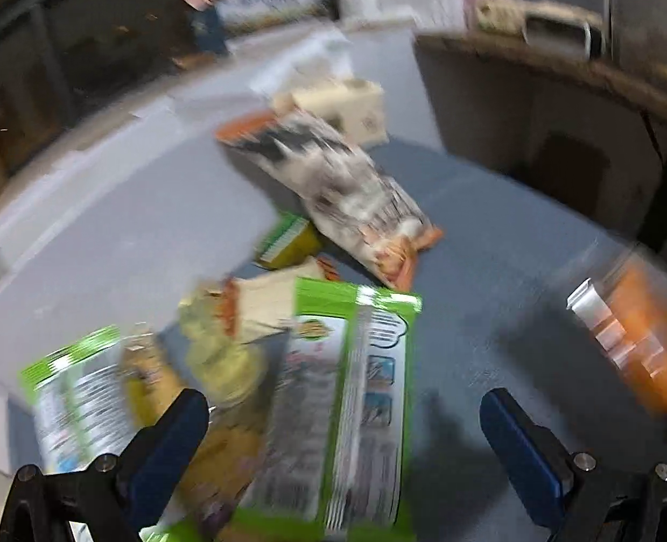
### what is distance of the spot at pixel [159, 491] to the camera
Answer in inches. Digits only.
2.5

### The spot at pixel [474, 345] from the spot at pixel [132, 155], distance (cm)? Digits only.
39.9

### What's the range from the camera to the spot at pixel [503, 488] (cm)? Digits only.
12.2

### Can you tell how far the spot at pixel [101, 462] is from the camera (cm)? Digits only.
5.8

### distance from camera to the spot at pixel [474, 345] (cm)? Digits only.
18.4

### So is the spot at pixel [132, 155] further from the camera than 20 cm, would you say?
Yes

